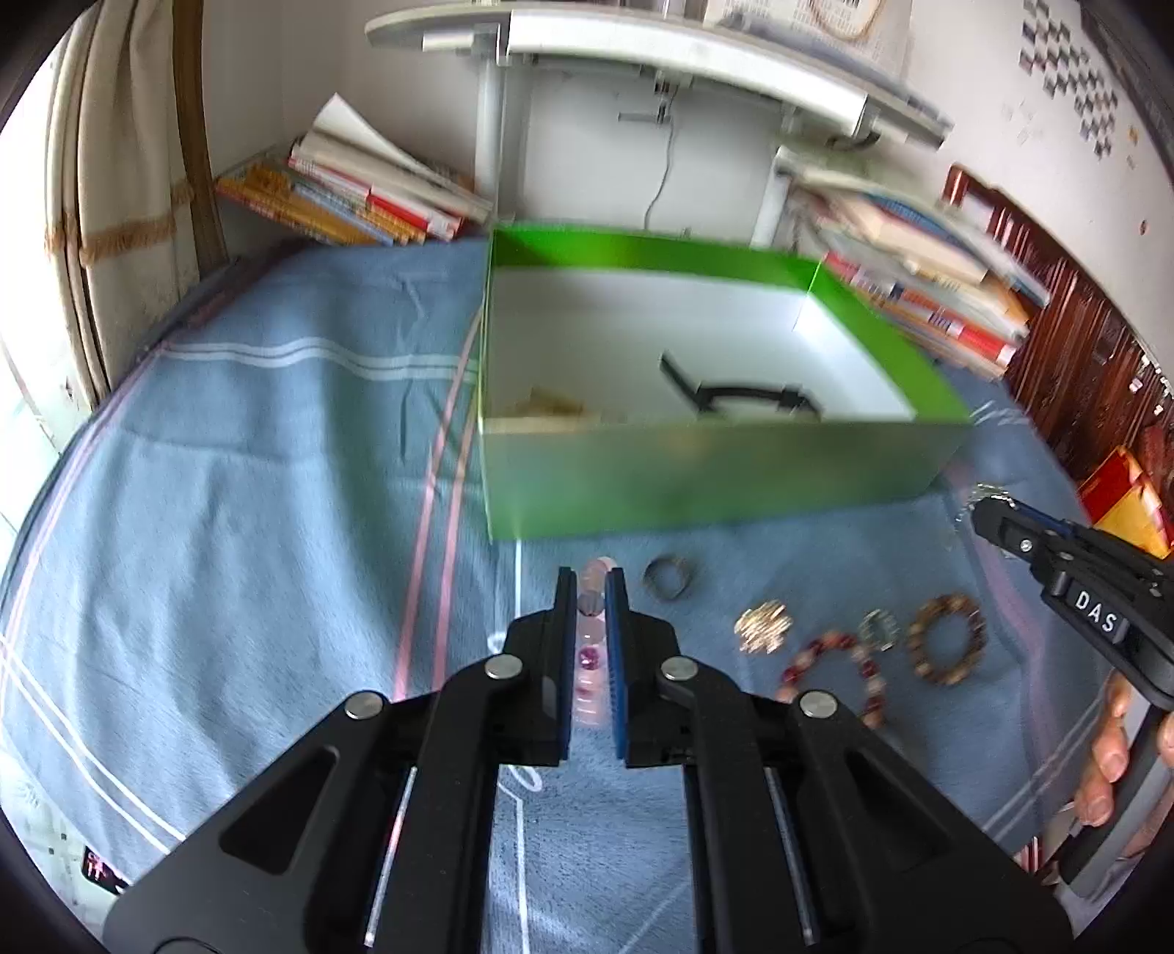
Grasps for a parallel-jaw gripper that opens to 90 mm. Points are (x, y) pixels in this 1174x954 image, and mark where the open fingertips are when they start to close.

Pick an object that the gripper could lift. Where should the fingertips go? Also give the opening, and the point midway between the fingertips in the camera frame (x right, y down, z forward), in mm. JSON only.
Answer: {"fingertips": [[728, 597], [787, 666]], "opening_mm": 43, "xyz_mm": [76, 74, 181]}

